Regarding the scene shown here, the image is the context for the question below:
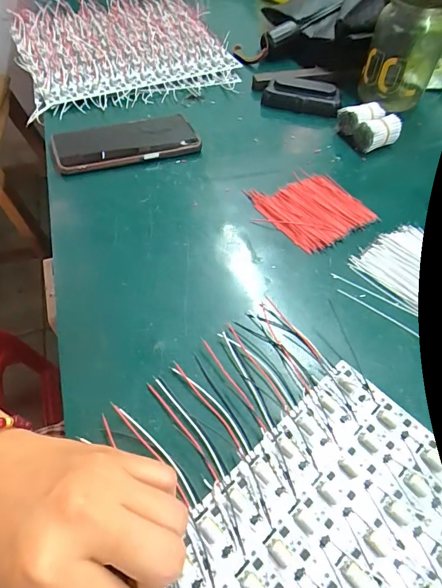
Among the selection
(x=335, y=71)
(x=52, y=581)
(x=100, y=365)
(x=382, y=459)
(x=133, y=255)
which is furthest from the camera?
(x=335, y=71)

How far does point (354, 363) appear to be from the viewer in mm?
290

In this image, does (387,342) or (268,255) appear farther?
(268,255)

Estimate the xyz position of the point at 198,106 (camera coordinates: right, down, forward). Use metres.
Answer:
(-0.031, -0.256, 0.509)

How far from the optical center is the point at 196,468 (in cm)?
23.8

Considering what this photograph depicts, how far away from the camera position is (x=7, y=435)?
0.662 ft

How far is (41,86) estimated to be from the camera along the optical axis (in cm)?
49.4

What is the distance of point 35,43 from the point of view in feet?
1.80

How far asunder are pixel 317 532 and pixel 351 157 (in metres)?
0.40

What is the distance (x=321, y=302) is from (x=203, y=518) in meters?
0.19

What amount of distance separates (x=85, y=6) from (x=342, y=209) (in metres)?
0.59

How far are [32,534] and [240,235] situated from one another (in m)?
0.28

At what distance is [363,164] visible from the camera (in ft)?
1.47

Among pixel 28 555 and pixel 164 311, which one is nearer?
pixel 28 555

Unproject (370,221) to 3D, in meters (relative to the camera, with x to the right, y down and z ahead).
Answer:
(0.152, -0.074, 0.380)

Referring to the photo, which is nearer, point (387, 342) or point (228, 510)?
point (228, 510)

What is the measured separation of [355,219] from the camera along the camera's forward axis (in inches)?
14.77

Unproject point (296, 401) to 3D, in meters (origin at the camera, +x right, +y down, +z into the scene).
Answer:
(0.054, 0.078, 0.269)

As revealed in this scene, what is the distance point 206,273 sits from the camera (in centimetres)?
33.9

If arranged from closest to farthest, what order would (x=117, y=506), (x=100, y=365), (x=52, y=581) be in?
(x=52, y=581) < (x=117, y=506) < (x=100, y=365)

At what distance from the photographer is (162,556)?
0.16m

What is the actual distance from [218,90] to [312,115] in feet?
0.46

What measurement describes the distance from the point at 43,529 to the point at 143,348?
14.6 cm
